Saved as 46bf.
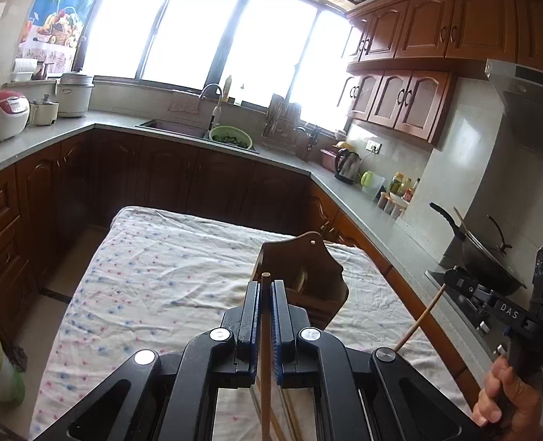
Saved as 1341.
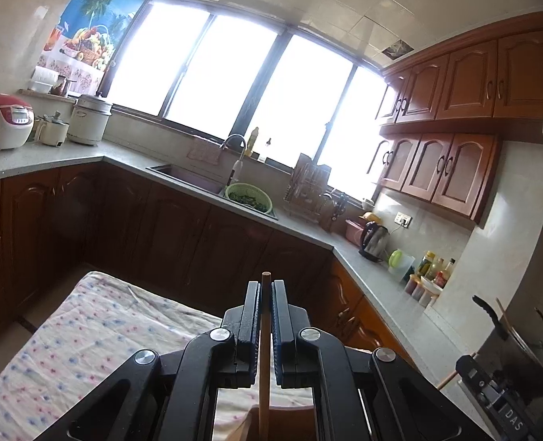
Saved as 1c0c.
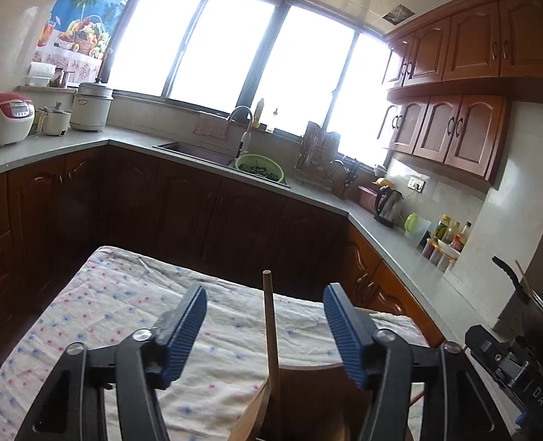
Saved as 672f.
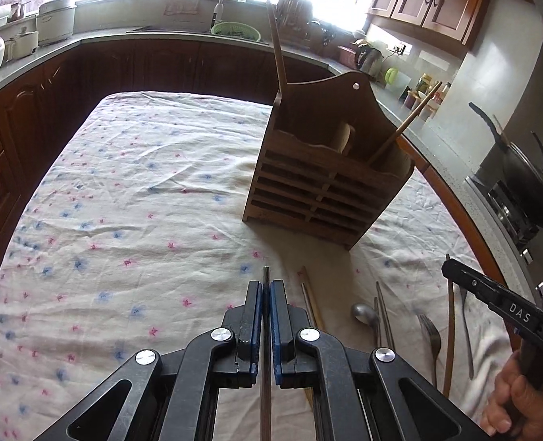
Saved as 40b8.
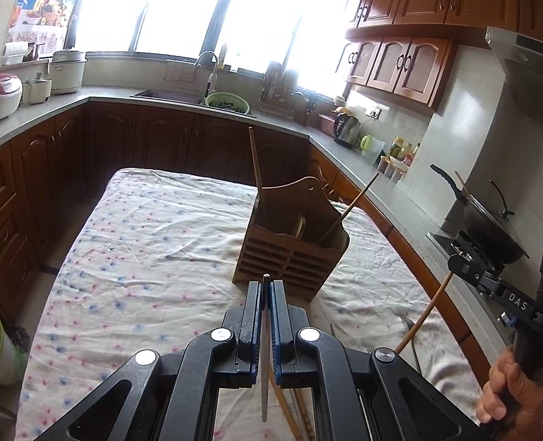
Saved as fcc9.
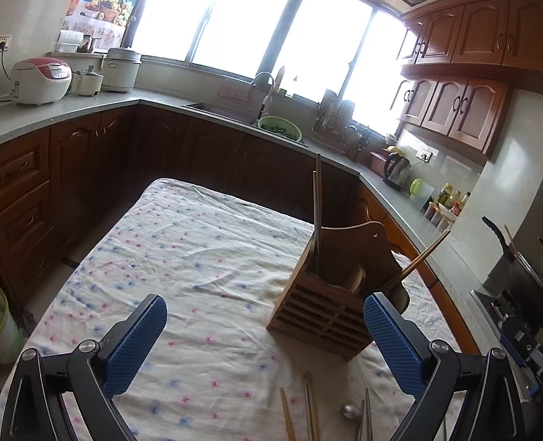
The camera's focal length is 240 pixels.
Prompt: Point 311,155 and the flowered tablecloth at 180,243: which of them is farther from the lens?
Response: Point 311,155.

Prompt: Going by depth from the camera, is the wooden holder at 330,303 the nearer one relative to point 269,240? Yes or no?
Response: Yes.

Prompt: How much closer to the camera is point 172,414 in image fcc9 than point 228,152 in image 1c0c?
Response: 151.4 cm.

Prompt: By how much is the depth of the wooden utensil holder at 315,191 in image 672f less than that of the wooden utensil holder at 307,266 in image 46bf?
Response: 15.4 cm.

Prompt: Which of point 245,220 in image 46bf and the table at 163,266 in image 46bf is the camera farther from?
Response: Point 245,220 in image 46bf.

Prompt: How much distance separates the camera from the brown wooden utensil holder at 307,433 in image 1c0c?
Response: 15.8 cm.

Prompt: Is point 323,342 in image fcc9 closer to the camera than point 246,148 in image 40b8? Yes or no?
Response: Yes.

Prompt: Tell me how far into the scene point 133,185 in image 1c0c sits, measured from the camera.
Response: 119.7 cm.

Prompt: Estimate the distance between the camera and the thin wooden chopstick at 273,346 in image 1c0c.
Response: 13.7 cm.

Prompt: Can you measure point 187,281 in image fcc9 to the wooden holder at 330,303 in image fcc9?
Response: 20.3 cm.

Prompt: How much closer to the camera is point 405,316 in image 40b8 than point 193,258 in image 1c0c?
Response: 94.5 cm.

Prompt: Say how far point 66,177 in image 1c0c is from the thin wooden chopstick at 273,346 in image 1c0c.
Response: 120.0 cm.

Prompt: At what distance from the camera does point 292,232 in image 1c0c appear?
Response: 134.1 cm.

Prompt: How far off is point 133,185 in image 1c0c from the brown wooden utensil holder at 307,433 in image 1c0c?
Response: 136.4 cm.

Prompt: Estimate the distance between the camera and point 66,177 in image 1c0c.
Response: 82.3 cm.

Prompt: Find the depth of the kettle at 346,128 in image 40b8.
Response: 155.7 cm.

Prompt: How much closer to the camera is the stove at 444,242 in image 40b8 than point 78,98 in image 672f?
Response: 24.9 cm.

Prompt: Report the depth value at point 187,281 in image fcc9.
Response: 33.6 cm.

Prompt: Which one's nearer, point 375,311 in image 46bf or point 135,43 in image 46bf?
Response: Point 375,311 in image 46bf.

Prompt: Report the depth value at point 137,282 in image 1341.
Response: 132.3 cm.

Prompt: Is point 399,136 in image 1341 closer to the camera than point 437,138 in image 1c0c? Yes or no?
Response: No.

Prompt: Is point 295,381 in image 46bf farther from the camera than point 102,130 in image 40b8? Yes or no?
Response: No.

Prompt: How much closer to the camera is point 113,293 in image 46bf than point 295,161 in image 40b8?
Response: 121.0 cm.

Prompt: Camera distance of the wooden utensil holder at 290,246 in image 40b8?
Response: 34.5 cm.

